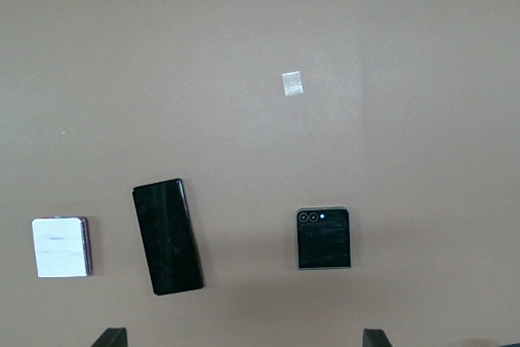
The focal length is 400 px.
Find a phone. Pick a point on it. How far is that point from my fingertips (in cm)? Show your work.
Where the fingertips would meet: at (245, 338), depth: about 16.4 cm
Phone: at (161, 206), depth: about 55.3 cm
Forward = object depth - fingertip depth = 55.3 - 16.4 = 38.9 cm
Right of the fingertips: about -14.2 cm
Down from the fingertips: about -3.6 cm
Total distance = sqrt(forward^2 + right^2 + down^2) = sqrt(38.9^2 + (-14.2)^2 + (-3.6)^2) = 41.6 cm
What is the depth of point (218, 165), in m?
0.549
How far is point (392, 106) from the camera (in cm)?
52.8
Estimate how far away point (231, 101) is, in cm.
53.9
